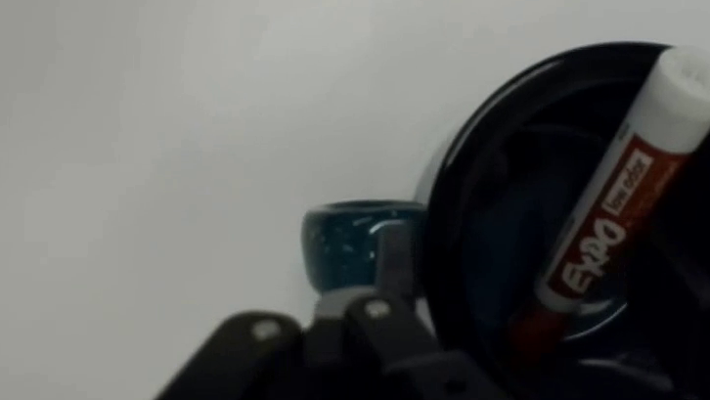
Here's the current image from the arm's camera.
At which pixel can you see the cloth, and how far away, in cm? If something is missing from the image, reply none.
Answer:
none
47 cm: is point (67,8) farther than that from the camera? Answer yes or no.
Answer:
no
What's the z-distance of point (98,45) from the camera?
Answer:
25.8 cm
